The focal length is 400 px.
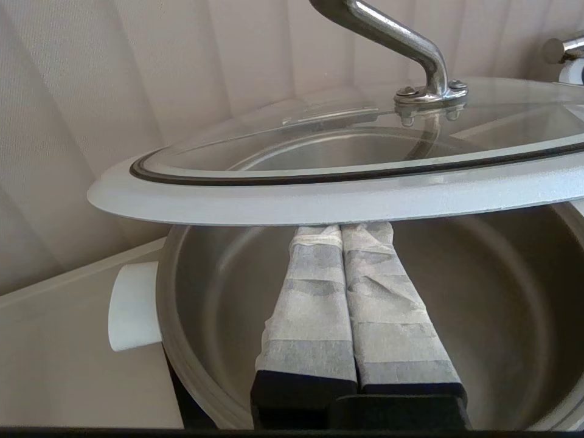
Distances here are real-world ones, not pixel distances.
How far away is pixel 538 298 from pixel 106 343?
0.382m

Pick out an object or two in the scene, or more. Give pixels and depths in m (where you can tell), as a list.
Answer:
- pot (497,325): 0.330 m
- lid (399,176)

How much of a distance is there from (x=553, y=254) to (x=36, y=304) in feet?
1.580

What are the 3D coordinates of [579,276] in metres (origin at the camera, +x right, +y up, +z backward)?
(0.207, -0.041, -0.279)

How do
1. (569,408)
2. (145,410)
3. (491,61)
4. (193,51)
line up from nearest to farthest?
1. (569,408)
2. (145,410)
3. (193,51)
4. (491,61)

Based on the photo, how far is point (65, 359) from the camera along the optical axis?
366 mm

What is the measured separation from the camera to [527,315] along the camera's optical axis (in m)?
0.320

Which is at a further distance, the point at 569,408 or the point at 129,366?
the point at 129,366

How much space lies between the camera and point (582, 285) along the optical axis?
0.897 ft

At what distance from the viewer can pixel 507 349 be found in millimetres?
309

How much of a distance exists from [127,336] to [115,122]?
0.228 metres

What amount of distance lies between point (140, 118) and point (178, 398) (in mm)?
272

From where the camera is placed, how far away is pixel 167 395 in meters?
0.333

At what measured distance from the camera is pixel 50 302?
41.3 centimetres

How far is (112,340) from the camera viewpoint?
28.0 centimetres

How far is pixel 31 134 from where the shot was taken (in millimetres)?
383

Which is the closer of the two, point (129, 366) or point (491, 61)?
point (129, 366)

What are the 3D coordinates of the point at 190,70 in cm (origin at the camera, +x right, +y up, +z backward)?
(-10.2, 15.0, -40.8)
